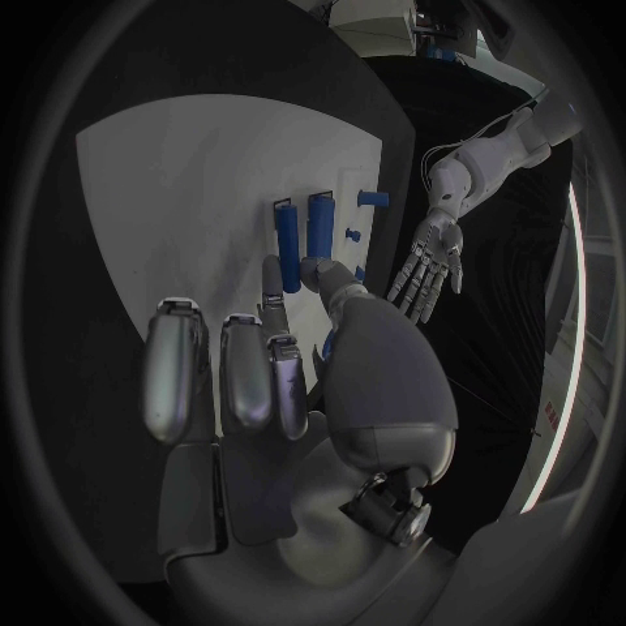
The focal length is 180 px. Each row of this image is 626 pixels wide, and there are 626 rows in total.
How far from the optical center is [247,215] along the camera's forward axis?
121mm

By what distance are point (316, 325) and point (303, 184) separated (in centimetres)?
16.8

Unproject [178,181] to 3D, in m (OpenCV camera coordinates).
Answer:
(-0.075, -0.060, 0.073)

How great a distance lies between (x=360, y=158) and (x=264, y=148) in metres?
0.176

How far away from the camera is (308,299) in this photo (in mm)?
226

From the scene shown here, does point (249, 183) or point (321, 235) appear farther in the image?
point (321, 235)

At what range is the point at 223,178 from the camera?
0.313 ft

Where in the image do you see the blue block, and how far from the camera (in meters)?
(322, 222), 0.153 meters

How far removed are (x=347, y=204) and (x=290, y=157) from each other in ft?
0.378

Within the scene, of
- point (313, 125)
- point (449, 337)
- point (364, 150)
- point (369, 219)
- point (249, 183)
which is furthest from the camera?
point (449, 337)

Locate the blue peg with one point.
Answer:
(288, 247)

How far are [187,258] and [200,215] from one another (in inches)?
0.93

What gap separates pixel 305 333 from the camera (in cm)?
24.8

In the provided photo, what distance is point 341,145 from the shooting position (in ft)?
0.575

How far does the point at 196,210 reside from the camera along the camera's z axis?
0.089 meters

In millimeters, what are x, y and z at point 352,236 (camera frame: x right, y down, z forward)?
(63, -88, 240)

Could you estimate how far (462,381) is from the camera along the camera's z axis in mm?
664

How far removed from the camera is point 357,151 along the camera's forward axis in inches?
8.12

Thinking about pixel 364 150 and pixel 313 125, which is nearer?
pixel 313 125
